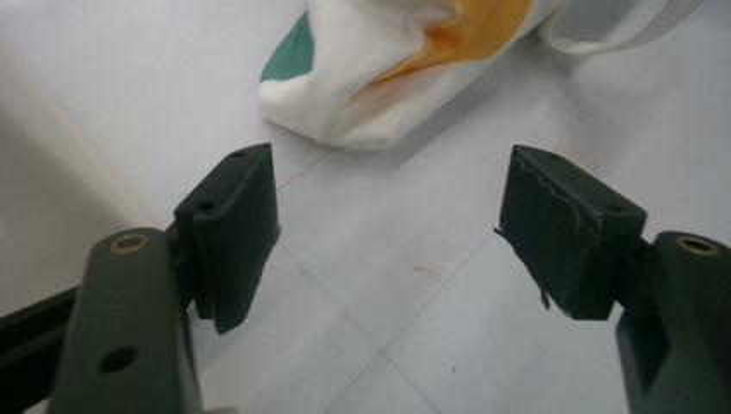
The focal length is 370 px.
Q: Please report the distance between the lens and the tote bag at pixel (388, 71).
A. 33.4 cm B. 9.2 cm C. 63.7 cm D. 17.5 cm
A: D
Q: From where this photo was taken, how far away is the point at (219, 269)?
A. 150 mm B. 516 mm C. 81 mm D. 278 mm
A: C
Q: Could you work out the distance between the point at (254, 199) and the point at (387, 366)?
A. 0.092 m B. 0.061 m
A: A
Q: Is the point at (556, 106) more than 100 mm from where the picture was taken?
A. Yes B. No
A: A
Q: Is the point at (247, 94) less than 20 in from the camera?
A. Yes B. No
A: A
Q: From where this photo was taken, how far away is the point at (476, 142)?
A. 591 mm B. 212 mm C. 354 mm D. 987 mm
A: B
